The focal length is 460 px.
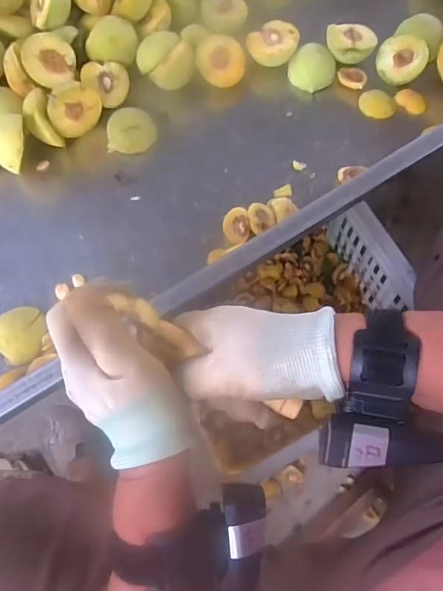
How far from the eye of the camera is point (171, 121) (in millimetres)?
571

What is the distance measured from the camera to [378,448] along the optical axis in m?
0.26

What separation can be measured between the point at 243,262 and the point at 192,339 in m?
0.12

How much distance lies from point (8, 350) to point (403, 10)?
69.1 cm

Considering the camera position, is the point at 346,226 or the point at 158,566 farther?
the point at 346,226

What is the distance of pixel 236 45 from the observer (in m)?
0.56

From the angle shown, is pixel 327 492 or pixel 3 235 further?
pixel 327 492

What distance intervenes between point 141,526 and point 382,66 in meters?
0.55

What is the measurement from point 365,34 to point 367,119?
0.366ft

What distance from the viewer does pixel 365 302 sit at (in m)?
0.73

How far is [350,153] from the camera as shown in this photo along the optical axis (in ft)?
1.72

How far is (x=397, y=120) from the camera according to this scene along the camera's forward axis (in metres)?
0.54

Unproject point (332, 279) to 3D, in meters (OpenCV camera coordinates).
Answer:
(0.180, -0.025, 0.730)

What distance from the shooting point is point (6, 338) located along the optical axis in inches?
17.65

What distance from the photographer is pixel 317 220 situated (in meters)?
0.43

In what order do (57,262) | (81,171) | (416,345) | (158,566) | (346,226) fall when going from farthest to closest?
(346,226) > (81,171) > (57,262) > (158,566) > (416,345)

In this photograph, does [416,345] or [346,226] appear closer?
[416,345]

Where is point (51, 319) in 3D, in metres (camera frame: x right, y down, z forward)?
(-0.110, 0.015, 0.298)

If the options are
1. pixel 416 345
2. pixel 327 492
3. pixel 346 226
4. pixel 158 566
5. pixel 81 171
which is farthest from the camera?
pixel 327 492

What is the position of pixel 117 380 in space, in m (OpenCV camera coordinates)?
(-0.063, 0.052, 0.279)

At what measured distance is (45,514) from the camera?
0.36m

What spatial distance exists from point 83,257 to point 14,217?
0.10 m

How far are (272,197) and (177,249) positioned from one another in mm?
121
